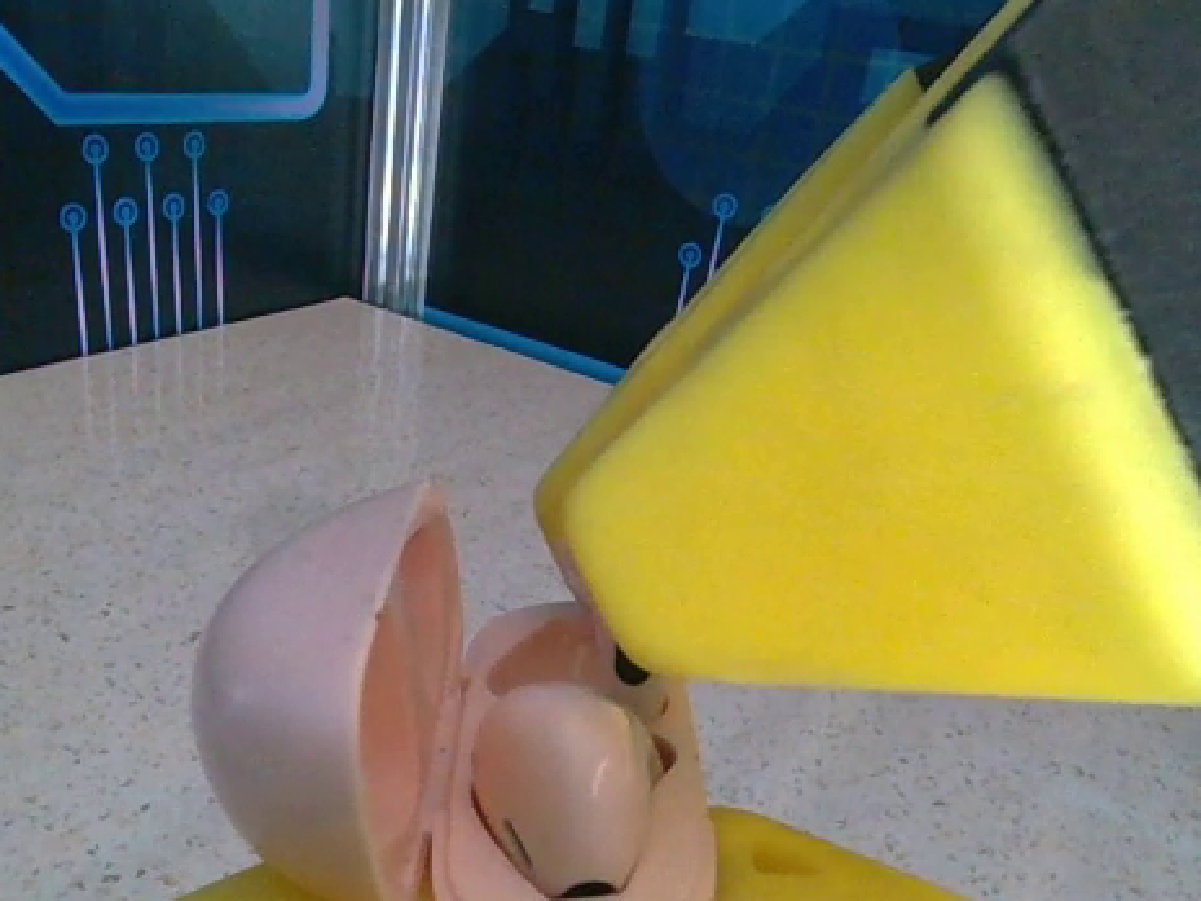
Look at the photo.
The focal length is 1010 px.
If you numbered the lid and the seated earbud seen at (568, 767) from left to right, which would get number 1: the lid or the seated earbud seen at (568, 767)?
The lid.

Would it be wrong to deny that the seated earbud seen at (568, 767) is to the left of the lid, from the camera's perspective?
No.

